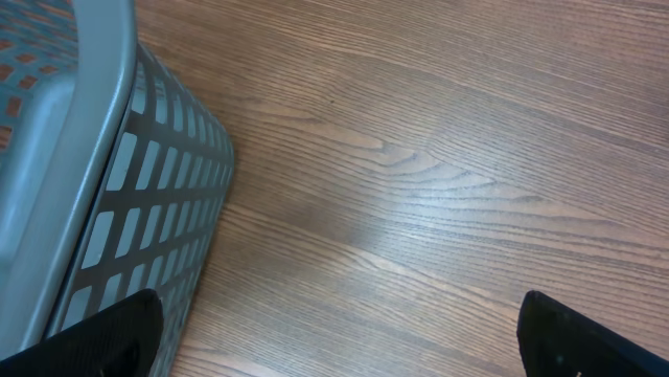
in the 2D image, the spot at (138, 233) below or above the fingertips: above
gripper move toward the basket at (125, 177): left by 10.2 cm, up by 0.5 cm, forward by 7.9 cm
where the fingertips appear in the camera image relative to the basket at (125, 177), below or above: below
